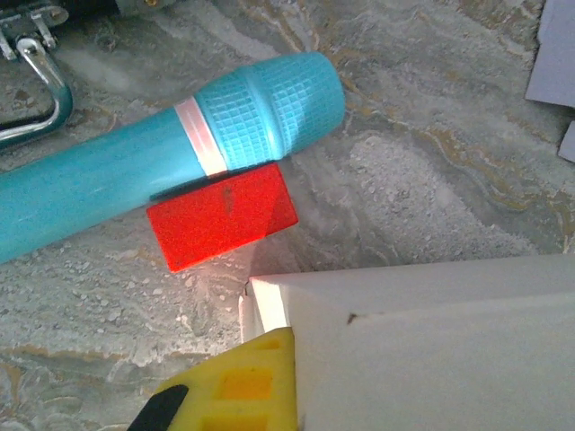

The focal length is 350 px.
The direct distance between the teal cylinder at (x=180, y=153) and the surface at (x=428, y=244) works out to 15 centimetres.
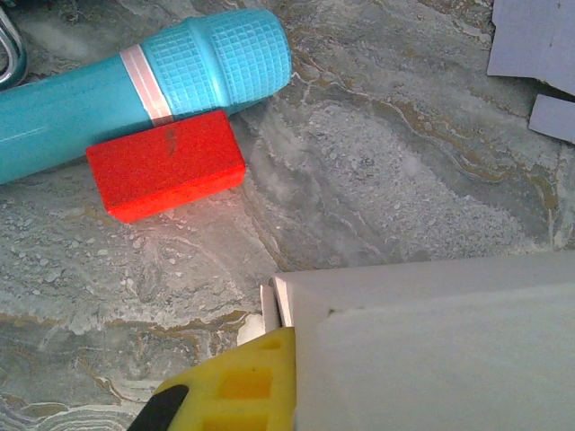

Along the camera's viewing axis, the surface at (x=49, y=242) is 16 centimetres out.
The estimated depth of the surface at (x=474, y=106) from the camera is 22 centimetres.
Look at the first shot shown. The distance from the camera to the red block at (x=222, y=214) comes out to 15 centimetres.
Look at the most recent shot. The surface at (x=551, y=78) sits 22 centimetres from the camera.
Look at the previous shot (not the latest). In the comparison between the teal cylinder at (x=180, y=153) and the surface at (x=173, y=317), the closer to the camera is the teal cylinder at (x=180, y=153).
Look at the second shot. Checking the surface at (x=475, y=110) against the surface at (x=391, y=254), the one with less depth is the surface at (x=391, y=254).
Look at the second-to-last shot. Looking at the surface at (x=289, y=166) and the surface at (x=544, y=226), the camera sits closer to the surface at (x=289, y=166).
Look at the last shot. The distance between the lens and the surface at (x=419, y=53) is 22 centimetres.
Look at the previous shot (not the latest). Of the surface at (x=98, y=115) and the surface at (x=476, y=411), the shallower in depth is the surface at (x=476, y=411).
